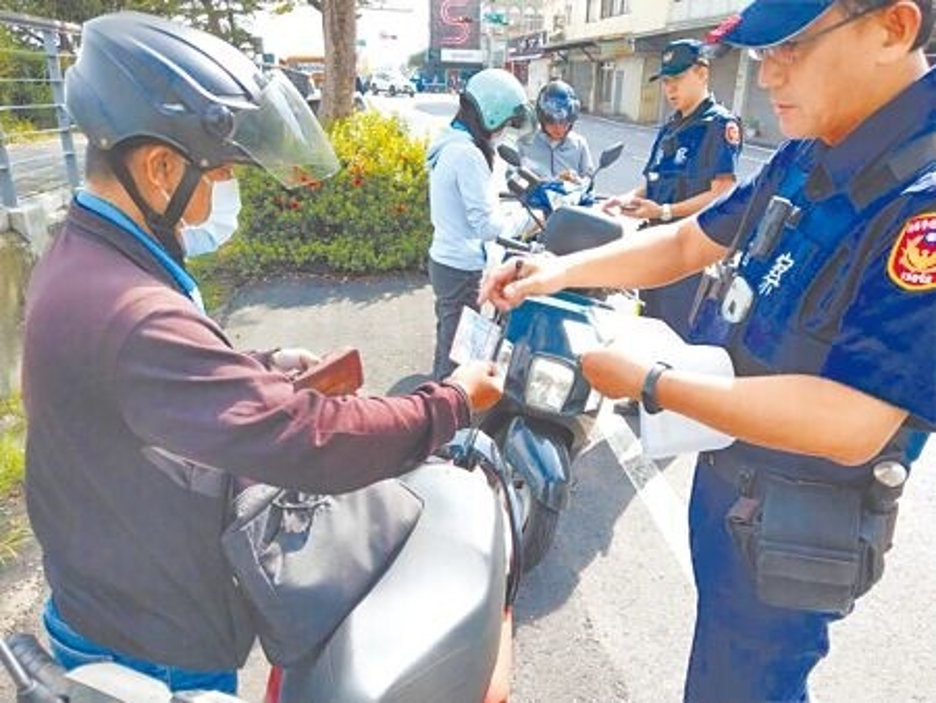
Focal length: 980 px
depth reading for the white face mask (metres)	1.50
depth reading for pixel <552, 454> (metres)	2.22
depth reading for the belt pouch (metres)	1.42
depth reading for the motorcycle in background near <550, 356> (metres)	2.18
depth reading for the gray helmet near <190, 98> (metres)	1.24
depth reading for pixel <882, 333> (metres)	1.27
